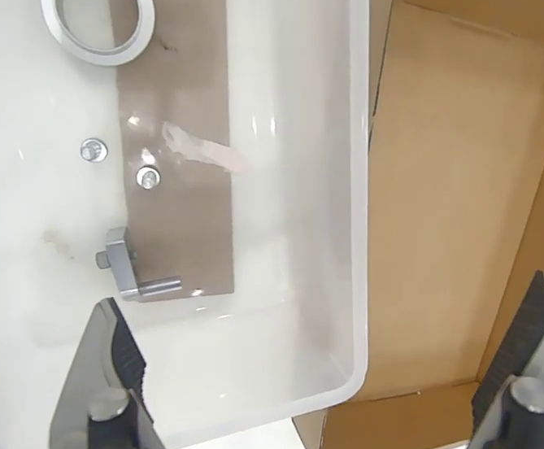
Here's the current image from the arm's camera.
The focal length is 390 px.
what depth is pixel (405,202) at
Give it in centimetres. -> 28.9
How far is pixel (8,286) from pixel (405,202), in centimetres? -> 26.8
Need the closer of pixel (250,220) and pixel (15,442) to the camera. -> pixel (15,442)
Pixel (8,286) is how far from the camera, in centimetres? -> 23.3
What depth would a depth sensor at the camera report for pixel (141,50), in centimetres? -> 22.2
